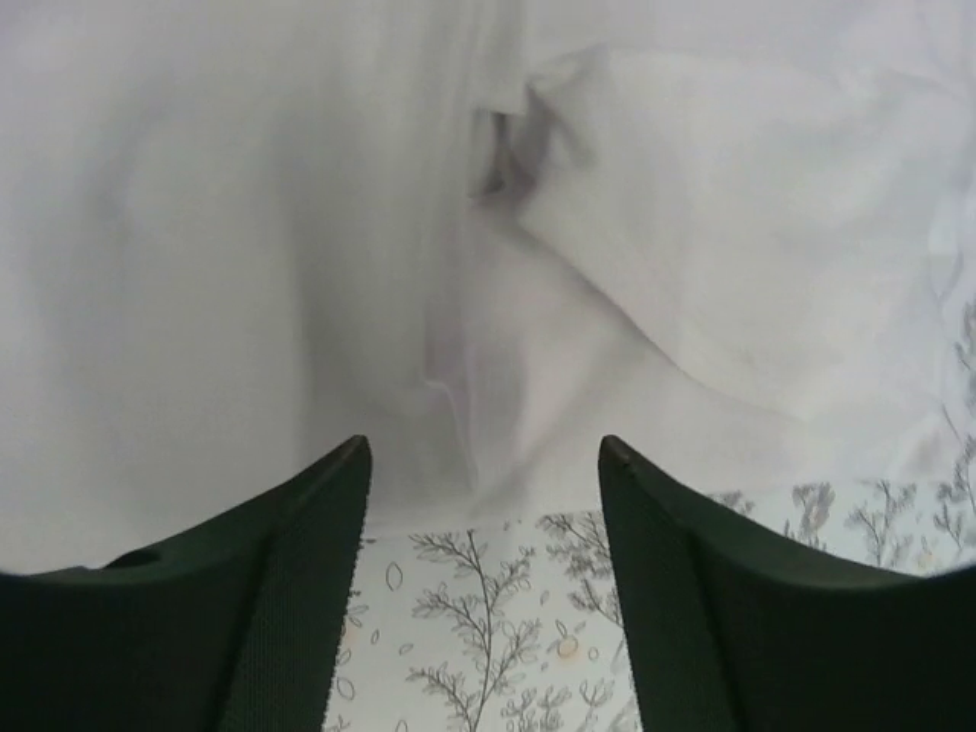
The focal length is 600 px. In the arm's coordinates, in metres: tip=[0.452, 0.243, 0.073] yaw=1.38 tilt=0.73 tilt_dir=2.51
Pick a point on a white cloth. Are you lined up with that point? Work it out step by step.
White cloth: at (255, 270)
Going straight down, the gripper lands at: (431, 401)
Offset right in the image ≈ -0.050 m
Offset up in the image ≈ 0.043 m
Image right, in the arm's axes = (cos(yaw), sin(yaw)) = (cos(1.38), sin(1.38)) = (0.190, 0.982)
Image up, in the arm's axes = (-sin(yaw), cos(yaw)) = (-0.982, 0.190)
Move = offset right · image right + offset up · image up = -0.050 · (0.190, 0.982) + 0.043 · (-0.982, 0.190) = (-0.052, -0.041) m
Target = tip + move = (0.452, 0.243) + (-0.052, -0.041) = (0.400, 0.202) m
Length of the move = √((-0.052)² + (-0.041)²) = 0.066 m
Lined up (within 0.02 m)? 0.066 ≥ 0.02, so no
